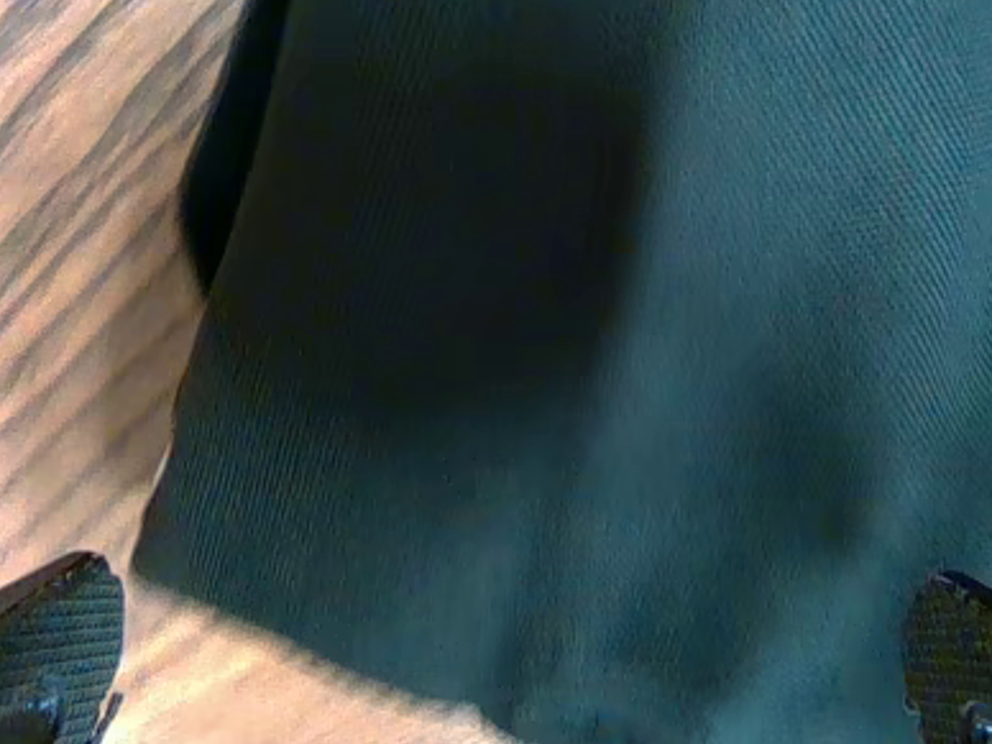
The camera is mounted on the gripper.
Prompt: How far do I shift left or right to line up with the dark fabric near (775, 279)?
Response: Approximately 3.9 centimeters to the right.

